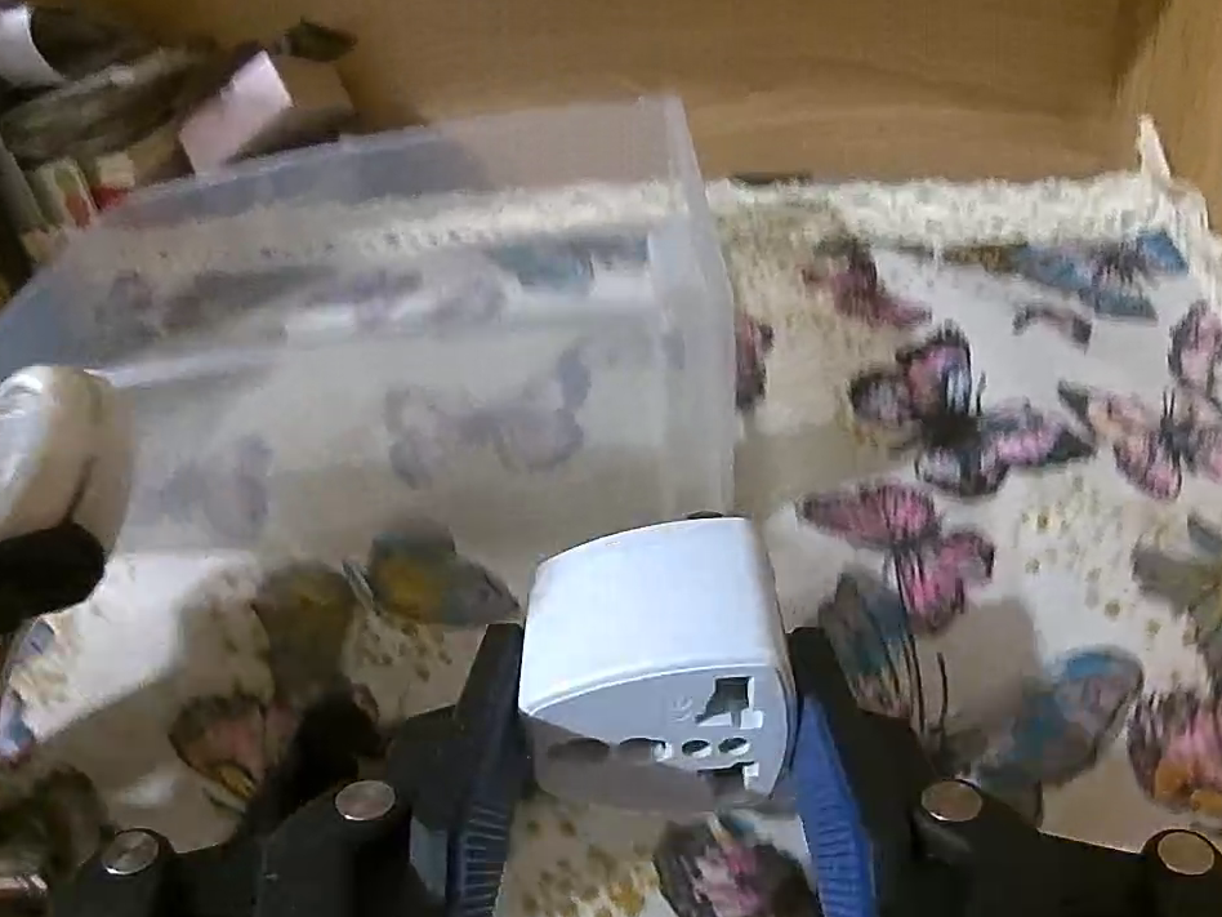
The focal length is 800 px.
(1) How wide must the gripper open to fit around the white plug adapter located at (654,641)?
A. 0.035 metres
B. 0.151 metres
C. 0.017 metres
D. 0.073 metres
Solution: A
